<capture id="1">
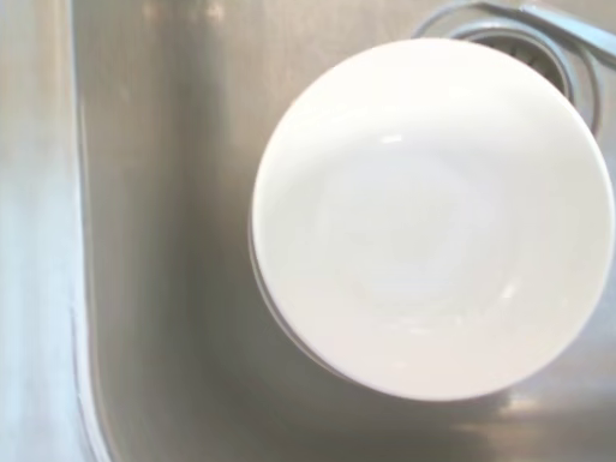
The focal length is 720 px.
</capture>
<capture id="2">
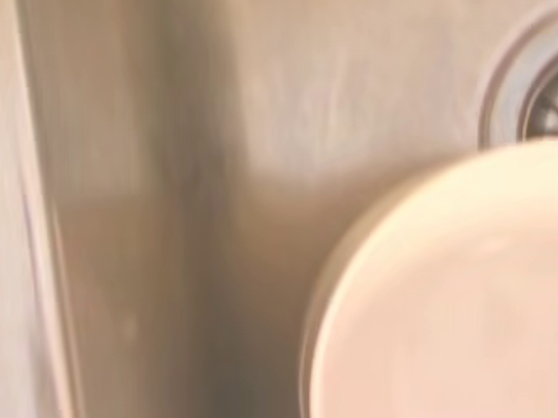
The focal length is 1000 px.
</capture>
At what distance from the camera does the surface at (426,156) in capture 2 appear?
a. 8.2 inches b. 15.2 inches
b

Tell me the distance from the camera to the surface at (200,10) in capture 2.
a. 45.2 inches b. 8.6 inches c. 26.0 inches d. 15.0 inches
d

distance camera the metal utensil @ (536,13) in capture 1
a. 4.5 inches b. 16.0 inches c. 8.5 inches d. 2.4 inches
b

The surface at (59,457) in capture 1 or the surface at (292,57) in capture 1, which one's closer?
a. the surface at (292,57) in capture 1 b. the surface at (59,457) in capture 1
b

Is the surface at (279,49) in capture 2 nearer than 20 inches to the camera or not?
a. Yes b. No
a

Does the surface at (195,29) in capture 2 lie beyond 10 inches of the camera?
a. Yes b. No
a

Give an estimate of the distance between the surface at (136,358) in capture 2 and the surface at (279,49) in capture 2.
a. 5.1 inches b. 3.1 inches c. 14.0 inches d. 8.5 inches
a

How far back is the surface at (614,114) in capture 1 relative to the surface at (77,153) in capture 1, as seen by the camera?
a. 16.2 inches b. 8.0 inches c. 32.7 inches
b

